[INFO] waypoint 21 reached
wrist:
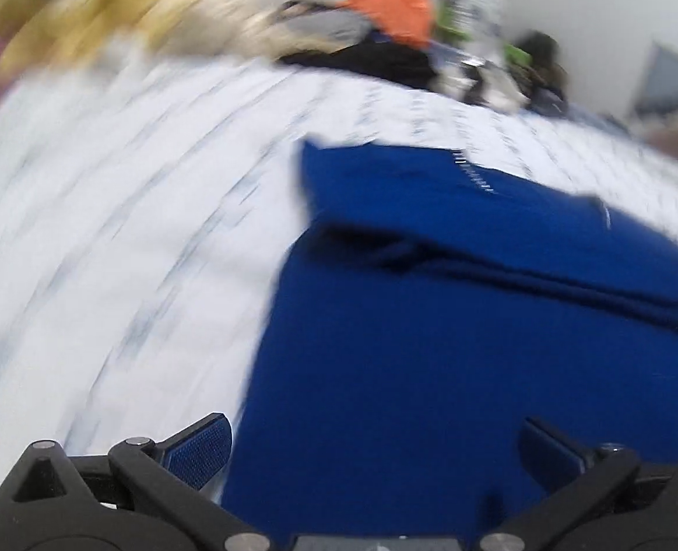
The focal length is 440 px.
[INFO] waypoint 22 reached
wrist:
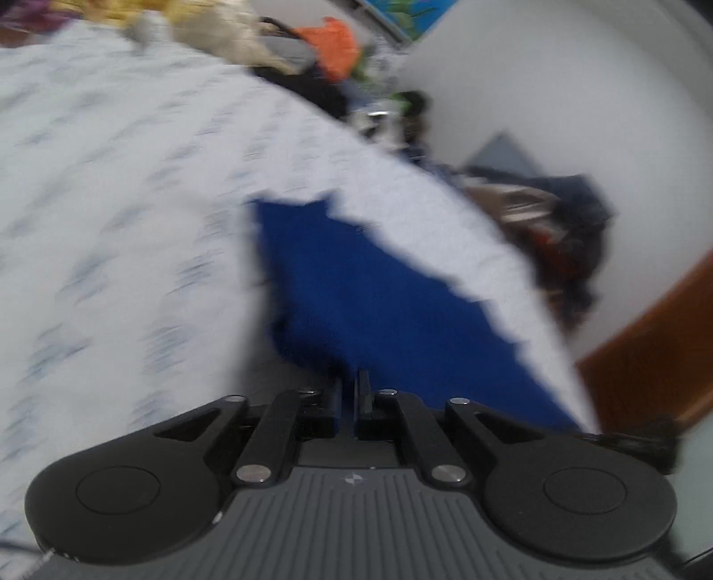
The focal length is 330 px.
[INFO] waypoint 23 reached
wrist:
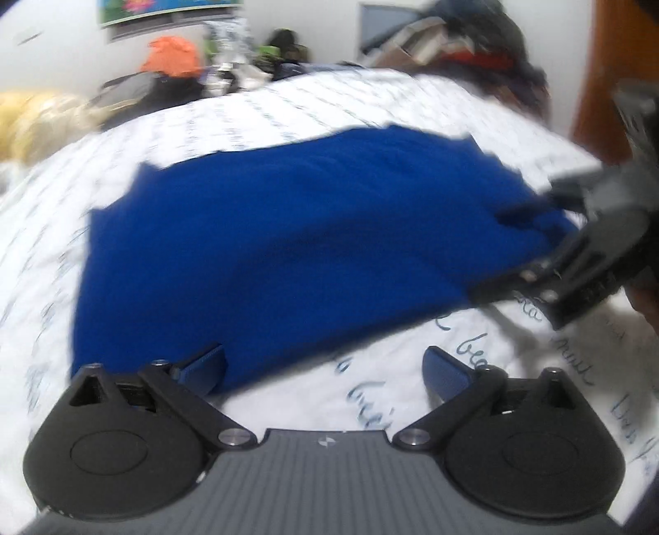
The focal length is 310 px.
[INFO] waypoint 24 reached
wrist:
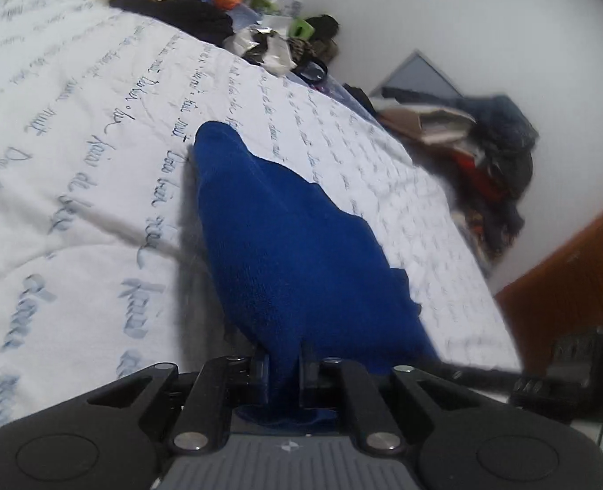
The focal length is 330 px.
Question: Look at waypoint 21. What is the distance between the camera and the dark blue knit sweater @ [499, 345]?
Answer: Roughly 8.1in.

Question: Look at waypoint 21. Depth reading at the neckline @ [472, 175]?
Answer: It's 15.0in away.

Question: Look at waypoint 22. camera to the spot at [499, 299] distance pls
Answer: The depth is 26.4in.

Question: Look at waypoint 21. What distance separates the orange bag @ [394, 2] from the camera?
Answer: Depth: 50.8in.

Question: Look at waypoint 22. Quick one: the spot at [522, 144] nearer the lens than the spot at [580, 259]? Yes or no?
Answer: no

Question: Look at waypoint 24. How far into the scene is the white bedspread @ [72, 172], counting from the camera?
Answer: That's 7.7in.

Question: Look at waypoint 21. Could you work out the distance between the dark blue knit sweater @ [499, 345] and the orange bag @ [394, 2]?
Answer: approx 58.2in

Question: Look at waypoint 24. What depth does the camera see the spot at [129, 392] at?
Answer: Depth: 2.9in.

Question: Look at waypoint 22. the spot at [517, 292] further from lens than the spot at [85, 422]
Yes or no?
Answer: yes

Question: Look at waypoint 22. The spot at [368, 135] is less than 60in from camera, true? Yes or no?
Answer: yes

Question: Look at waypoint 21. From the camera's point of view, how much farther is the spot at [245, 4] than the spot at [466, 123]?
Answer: Around 4.2in deeper.

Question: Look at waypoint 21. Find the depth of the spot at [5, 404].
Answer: That's 5.2in.

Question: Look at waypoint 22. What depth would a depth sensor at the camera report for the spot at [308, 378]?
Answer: I'd estimate 9.1in.

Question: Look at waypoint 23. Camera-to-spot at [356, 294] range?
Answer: It's roughly 6.7in from the lens.

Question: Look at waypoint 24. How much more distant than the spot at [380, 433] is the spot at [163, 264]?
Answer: Approximately 5.8in.

